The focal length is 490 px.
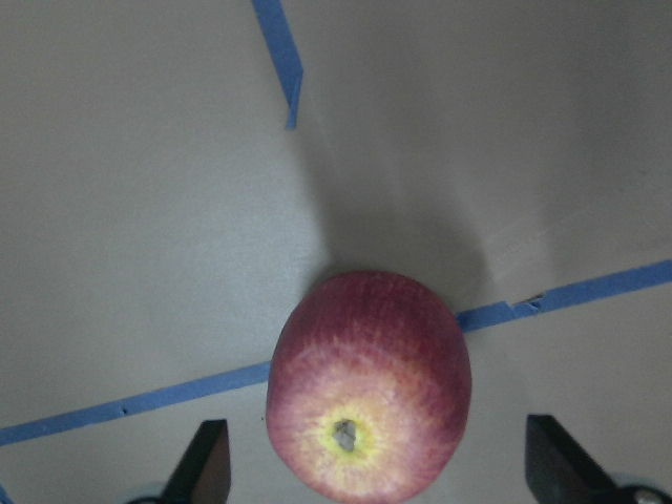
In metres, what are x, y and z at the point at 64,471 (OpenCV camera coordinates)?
(-0.150, 0.120, 0.260)

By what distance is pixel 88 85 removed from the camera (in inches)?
7.40

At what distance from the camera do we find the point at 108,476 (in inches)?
10.13

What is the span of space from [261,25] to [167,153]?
0.06 meters

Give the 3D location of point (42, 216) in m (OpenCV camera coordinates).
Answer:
(-0.130, -0.014, 0.209)

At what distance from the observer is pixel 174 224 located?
204mm

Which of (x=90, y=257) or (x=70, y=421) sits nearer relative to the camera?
(x=90, y=257)

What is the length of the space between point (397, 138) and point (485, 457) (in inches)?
6.10

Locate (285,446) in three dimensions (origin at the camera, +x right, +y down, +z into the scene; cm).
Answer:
(-1.9, 6.7, 16.3)

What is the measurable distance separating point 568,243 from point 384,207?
7.3cm

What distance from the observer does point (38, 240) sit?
213 millimetres

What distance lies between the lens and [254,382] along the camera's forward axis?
0.745 feet

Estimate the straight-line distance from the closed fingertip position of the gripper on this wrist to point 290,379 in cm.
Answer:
3.3

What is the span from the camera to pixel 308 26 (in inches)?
6.81

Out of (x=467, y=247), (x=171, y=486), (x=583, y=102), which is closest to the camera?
(x=171, y=486)

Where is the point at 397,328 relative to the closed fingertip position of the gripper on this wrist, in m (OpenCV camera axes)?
(0.007, -0.034, 0.002)

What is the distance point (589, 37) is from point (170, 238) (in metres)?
0.18

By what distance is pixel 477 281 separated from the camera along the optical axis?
0.654 feet

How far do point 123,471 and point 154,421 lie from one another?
0.135 feet

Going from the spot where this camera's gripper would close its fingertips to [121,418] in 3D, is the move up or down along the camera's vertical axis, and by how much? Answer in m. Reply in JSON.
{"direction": "down", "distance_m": 0.025}

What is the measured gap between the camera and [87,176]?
0.658 ft

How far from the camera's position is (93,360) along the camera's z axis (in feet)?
0.76

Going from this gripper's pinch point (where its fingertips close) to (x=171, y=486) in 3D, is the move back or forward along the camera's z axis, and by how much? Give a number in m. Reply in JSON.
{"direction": "back", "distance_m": 0.049}

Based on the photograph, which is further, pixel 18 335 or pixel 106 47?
pixel 18 335

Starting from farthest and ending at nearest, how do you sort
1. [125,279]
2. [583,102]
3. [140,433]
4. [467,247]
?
[140,433] > [125,279] > [467,247] > [583,102]

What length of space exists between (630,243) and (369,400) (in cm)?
12.0
